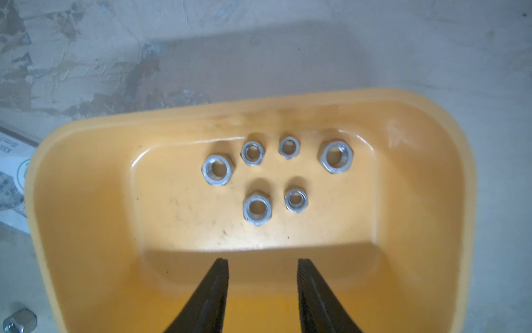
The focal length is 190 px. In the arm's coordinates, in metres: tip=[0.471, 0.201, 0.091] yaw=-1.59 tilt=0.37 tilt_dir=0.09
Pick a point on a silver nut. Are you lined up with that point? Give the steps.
Silver nut: pixel (257, 217)
Spot straight below the gripper: (267, 223)
Gap right in the picture ≈ -0.008 m
Gap up in the picture ≈ 0.003 m
Picture right, in the arm's axes = (cos(yaw), sin(yaw)) = (cos(-1.59), sin(-1.59)) = (-0.019, -1.000)
Picture up, in the arm's axes = (-sin(yaw), cos(yaw)) = (1.000, -0.019)
Move = gap right * picture right + gap up * picture up = -0.008 * (-0.019, -1.000) + 0.003 * (1.000, -0.019) = (0.003, 0.008) m
Target = tip + move = (0.471, 0.201) + (0.003, 0.008) = (0.474, 0.209) m
Distance to move = sqrt(0.003^2 + 0.008^2) = 0.009 m
Lined up (within 0.02 m)? 0.009 < 0.02, so yes
